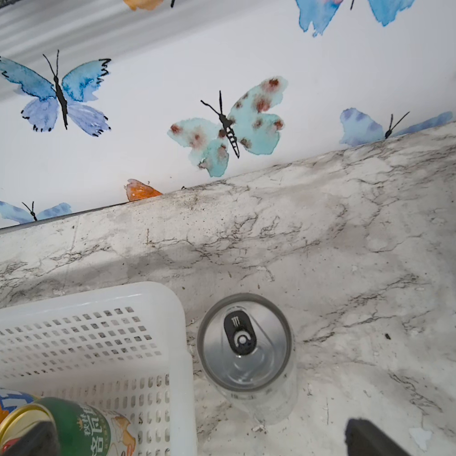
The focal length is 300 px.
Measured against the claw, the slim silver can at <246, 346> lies right.
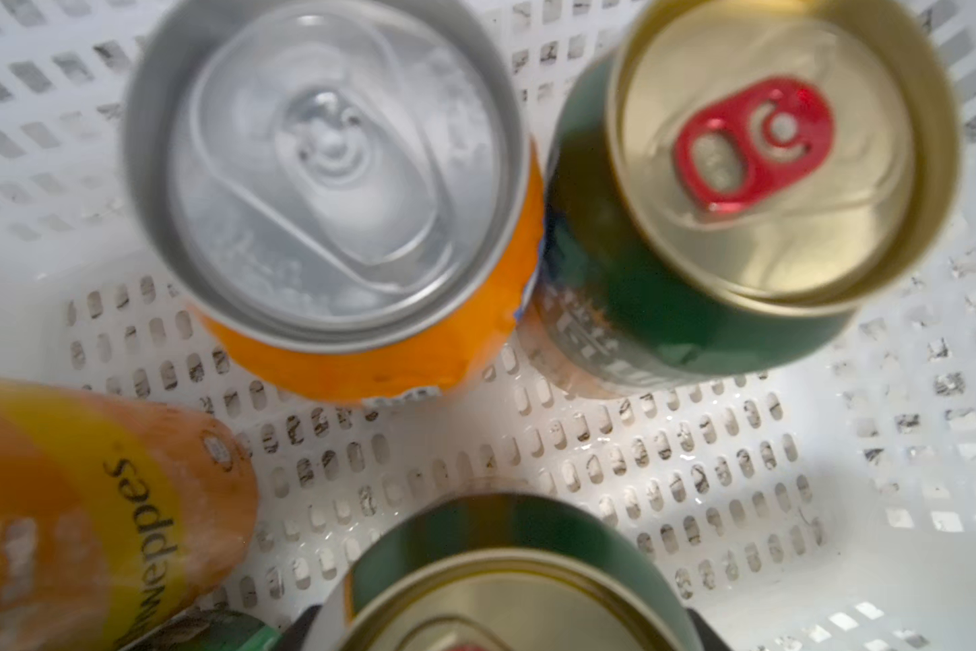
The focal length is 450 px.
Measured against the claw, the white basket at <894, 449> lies right.
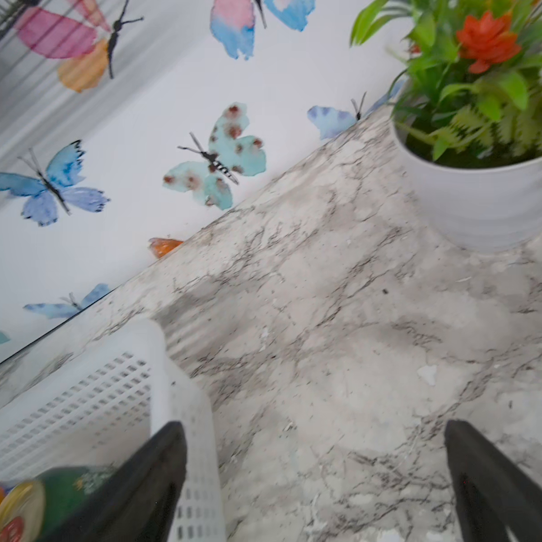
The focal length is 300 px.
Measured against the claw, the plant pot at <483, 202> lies right.
